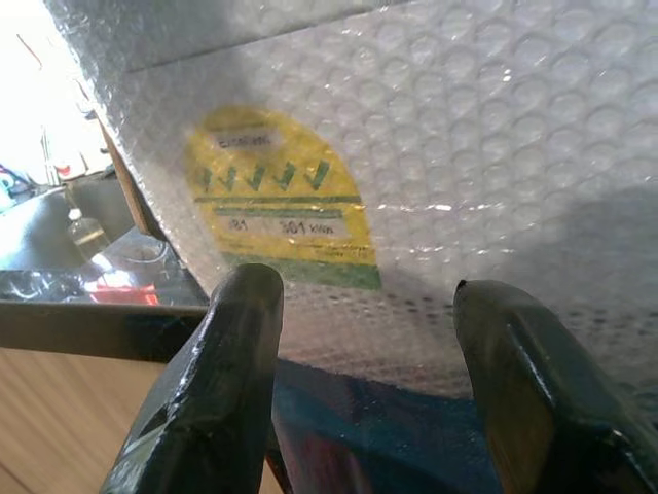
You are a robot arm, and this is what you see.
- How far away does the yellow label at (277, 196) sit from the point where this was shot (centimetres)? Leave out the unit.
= 16.0
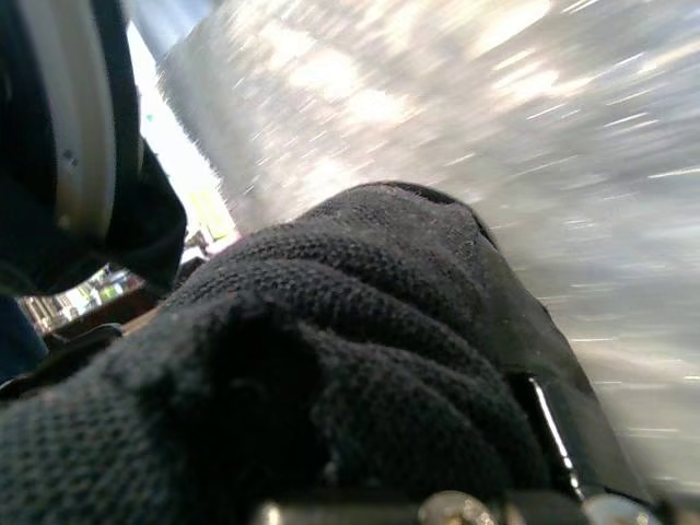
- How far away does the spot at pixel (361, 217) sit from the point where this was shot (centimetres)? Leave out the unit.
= 8.6
